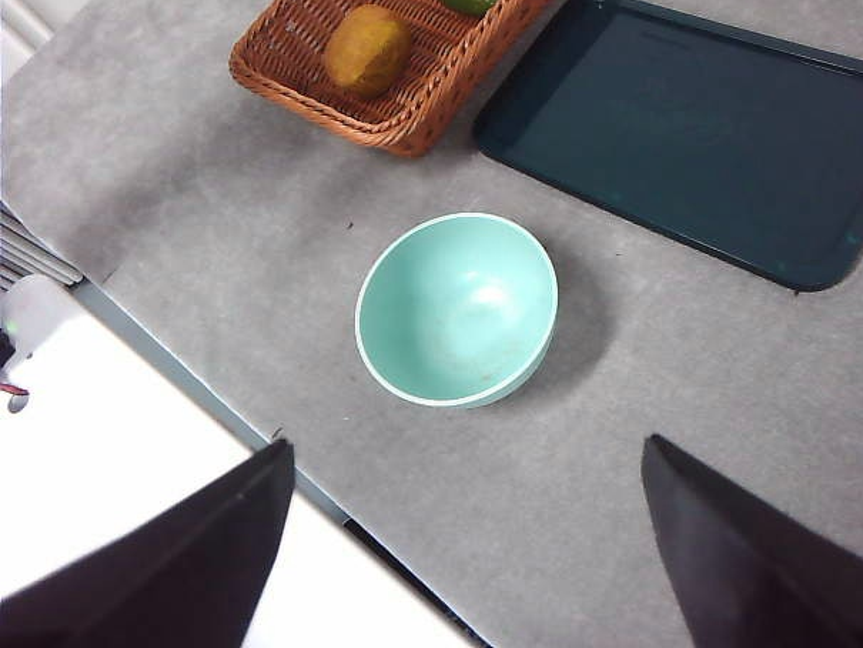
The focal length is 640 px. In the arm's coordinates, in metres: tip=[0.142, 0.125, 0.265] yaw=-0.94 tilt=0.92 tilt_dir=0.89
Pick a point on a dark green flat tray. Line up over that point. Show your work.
Dark green flat tray: pixel (701, 129)
Going straight down, the gripper lands at: (616, 587)
Gap right in the image ≈ 0.084 m
Gap up in the image ≈ 0.276 m
Image right, in the arm's axes = (cos(yaw), sin(yaw)) = (cos(-0.94), sin(-0.94)) = (0.590, -0.808)
Image up, in the arm's axes = (-sin(yaw), cos(yaw)) = (0.808, 0.590)
Move = gap right · image right + gap up · image up = 0.084 · (0.590, -0.808) + 0.276 · (0.808, 0.590) = (0.273, 0.095) m
New position = tip + move = (0.142, 0.125) + (0.273, 0.095) = (0.415, 0.220) m
Distance to move = √(0.273² + 0.095²) = 0.289 m
Lined up before the move (within 0.02 m)? 0.289 ≥ 0.02, so no
